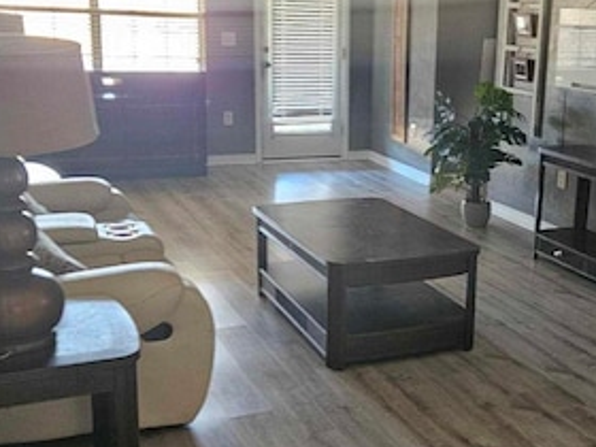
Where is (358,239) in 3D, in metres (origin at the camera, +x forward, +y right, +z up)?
(3.97, 0.28, -0.07)

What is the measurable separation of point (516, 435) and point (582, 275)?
1952 millimetres

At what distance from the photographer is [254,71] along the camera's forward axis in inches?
322

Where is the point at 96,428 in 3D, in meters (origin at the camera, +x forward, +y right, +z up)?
(3.01, -0.64, -0.67)

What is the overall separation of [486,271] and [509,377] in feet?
4.95

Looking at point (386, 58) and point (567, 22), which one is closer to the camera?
point (567, 22)

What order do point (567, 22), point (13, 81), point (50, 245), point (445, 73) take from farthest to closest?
1. point (445, 73)
2. point (567, 22)
3. point (50, 245)
4. point (13, 81)

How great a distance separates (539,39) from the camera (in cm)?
561

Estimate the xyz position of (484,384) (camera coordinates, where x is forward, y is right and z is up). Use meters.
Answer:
(3.56, 0.76, -0.66)

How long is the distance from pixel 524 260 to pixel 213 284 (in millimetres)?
1862

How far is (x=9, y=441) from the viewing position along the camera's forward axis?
304 cm

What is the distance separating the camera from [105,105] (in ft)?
24.8

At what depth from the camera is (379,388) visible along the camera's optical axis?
355 cm

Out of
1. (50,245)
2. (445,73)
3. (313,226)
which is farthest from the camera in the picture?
(445,73)

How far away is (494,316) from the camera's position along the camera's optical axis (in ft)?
14.2

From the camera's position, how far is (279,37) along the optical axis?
26.8ft

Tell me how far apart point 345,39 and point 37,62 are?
20.9 feet

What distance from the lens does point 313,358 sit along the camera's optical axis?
3841 mm

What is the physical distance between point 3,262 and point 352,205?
7.72 ft

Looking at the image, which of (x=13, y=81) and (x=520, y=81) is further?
(x=520, y=81)

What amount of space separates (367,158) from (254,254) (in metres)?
3.38

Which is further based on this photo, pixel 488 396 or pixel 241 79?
pixel 241 79

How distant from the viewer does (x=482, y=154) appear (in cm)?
584
